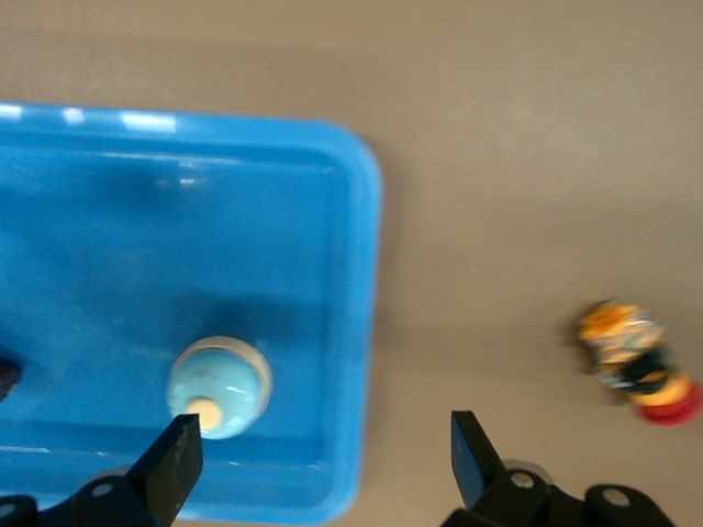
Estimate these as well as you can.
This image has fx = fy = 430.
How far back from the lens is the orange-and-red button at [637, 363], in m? 0.253m
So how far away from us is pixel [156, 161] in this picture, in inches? 10.0in
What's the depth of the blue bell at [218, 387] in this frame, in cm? 25.4cm
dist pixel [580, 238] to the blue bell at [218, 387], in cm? 24.1cm
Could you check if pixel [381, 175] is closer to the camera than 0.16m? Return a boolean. false
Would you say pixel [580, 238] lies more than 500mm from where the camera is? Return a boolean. false
